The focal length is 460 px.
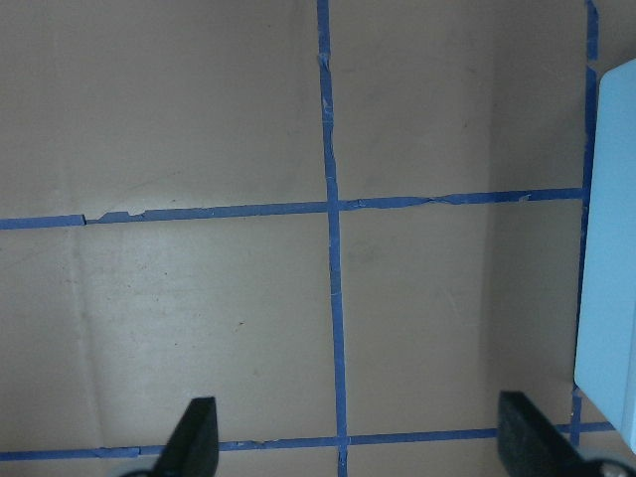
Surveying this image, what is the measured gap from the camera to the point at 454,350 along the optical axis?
45.4cm

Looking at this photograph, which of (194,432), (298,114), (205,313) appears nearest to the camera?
(194,432)

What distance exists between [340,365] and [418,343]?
80 mm

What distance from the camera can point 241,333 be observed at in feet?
1.474

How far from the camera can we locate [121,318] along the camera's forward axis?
445 mm

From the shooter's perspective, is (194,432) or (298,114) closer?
(194,432)

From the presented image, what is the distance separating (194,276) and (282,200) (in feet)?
0.369

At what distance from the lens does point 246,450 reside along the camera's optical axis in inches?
18.55

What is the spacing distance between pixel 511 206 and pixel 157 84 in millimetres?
341

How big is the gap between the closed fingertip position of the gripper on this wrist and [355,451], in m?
0.353

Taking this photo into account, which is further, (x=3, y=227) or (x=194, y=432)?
(x=3, y=227)

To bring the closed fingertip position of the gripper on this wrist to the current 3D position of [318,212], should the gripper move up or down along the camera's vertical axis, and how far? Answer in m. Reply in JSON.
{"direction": "up", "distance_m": 0.082}

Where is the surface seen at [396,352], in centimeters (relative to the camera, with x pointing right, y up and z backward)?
(7.1, -11.6, -45.4)

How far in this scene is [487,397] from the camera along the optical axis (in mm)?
463

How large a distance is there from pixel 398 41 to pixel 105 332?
38.7cm

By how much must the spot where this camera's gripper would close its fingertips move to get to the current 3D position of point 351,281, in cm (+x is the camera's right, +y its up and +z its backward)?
(1.5, 1.5, -28.2)

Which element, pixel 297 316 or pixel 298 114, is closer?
pixel 298 114

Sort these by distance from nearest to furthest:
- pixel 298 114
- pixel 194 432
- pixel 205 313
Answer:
pixel 194 432, pixel 298 114, pixel 205 313

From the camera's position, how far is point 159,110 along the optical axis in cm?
41.2

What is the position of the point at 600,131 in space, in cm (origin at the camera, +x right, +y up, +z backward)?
(24.9, 9.3, -41.1)

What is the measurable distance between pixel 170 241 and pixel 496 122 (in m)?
0.321

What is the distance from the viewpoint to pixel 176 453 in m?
0.113

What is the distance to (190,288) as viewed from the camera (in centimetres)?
44.1

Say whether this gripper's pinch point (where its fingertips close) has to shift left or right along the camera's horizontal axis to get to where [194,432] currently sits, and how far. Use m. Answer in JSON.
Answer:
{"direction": "left", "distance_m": 0.045}

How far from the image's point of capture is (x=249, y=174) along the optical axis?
0.423 meters

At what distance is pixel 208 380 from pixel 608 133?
0.435m

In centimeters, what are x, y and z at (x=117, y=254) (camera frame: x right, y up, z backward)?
(-19.5, -1.9, -43.4)
